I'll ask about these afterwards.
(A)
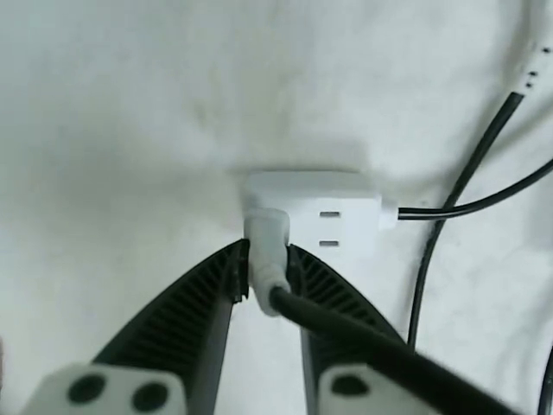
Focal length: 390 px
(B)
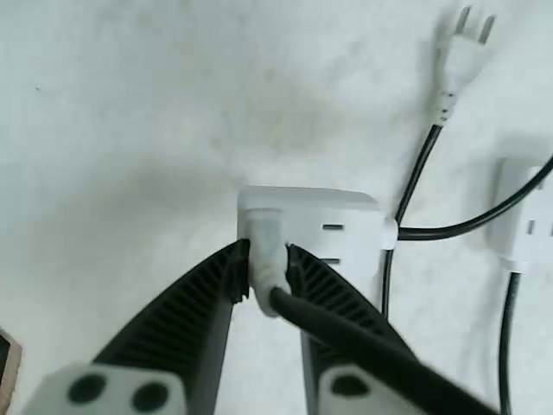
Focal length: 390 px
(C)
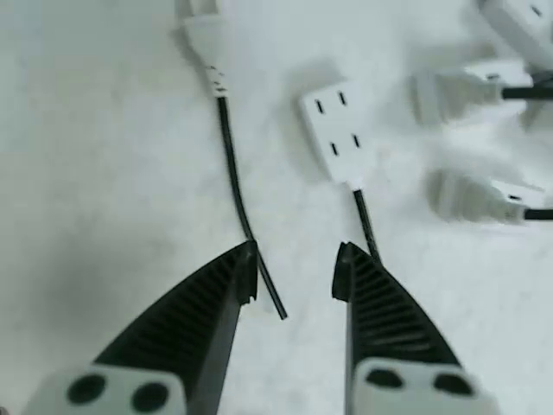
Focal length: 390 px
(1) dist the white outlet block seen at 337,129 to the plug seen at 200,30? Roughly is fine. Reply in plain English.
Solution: I get 9 cm.
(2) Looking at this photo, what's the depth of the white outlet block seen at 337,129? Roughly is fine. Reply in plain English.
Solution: Its depth is about 20 cm.
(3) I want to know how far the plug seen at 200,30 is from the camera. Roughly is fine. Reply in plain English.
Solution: Approximately 21 cm.
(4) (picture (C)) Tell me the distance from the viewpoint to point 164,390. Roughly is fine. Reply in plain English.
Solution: 7 cm.
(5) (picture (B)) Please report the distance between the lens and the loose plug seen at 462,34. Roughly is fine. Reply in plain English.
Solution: Somewhere near 20 cm.
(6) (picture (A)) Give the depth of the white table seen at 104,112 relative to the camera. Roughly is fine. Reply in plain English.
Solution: 14 cm from the camera.
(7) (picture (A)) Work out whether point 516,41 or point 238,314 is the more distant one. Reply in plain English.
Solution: I think point 238,314.
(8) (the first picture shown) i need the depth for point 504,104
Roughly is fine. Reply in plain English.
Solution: Its depth is about 14 cm.
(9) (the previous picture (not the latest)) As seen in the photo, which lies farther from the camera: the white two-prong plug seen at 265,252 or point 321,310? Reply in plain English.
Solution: Probably the white two-prong plug seen at 265,252.
